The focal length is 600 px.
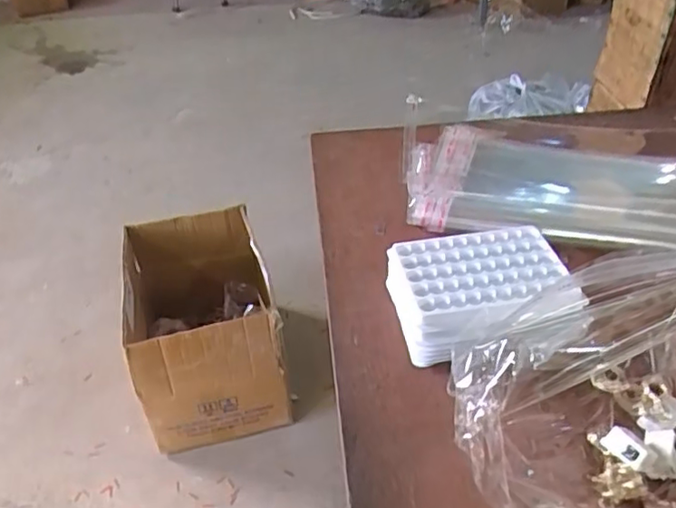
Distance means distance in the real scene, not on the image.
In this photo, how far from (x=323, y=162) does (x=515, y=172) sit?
0.21 meters

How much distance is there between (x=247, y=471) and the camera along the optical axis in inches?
45.85

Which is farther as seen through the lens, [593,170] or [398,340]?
[593,170]

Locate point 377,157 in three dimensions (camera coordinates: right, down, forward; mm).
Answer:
(43, -106, 659)

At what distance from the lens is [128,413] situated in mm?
1275

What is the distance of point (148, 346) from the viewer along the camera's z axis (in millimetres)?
1026

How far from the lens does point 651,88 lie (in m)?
1.28

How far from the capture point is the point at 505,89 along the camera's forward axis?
1801 mm

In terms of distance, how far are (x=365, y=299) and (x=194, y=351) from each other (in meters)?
0.64

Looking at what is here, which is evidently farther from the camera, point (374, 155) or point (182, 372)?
point (182, 372)

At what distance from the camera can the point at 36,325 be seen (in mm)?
1489

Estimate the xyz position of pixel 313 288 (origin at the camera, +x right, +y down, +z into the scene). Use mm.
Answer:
(-68, 93, 1645)

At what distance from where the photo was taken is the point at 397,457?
0.39m

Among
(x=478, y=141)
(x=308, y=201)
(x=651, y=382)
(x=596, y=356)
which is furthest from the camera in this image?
(x=308, y=201)

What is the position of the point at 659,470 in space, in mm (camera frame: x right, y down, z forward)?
(191, 128, 356)

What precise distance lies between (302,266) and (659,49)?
972 millimetres

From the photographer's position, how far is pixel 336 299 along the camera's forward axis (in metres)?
0.50

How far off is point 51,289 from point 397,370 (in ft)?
4.61

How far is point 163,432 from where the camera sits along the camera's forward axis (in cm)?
115.8

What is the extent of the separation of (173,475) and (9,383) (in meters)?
0.49

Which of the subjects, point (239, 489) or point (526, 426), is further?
point (239, 489)

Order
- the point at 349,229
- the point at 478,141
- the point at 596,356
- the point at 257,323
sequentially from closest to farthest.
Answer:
1. the point at 596,356
2. the point at 349,229
3. the point at 478,141
4. the point at 257,323

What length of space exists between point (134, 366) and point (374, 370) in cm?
73.6
